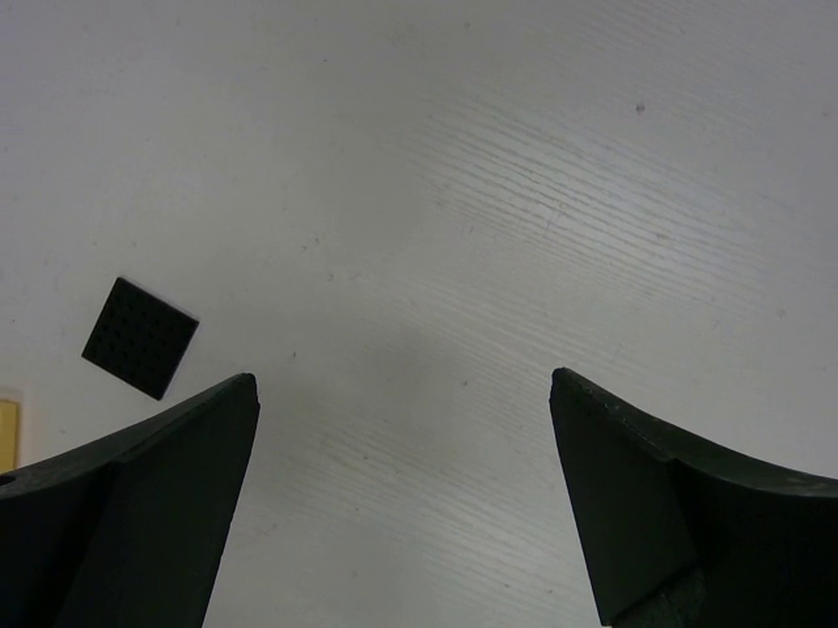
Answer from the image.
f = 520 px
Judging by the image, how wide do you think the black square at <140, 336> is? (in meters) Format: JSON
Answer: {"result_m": 0.048}
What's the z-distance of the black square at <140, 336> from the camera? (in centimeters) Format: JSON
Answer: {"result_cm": 26.6}
